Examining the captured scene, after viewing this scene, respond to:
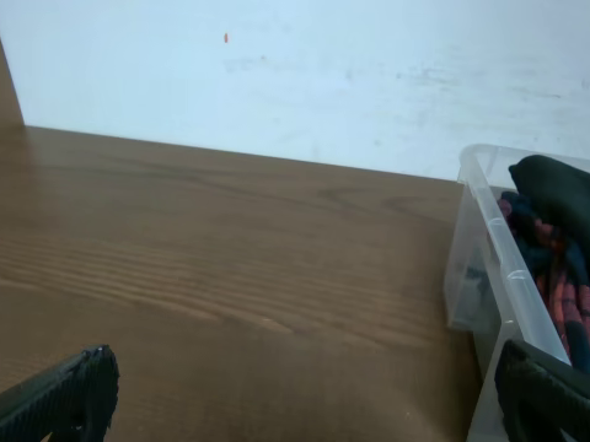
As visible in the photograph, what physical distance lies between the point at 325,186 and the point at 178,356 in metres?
0.323

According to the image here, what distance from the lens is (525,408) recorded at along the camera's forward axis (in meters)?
0.083

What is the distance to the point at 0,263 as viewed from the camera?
0.366 m

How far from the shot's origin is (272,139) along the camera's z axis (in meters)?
0.608

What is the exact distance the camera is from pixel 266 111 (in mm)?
587

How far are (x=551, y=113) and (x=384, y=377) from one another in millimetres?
449

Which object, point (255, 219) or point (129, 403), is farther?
point (255, 219)

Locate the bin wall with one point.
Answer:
(481, 246)

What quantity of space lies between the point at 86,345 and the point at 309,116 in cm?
41.4

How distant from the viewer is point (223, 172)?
0.565 meters

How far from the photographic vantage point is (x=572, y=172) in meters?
0.268

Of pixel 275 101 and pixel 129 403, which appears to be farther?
pixel 275 101

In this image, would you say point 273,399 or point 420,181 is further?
point 420,181

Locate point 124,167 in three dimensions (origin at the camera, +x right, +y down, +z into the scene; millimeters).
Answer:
(-236, -74, 555)

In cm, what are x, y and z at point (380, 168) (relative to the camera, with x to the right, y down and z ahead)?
(13.0, -7.9, 60.6)

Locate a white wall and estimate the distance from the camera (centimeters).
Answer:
(332,74), 54.7 centimeters

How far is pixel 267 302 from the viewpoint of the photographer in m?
0.351

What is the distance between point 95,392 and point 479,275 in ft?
0.949

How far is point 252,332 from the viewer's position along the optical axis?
1.053 feet
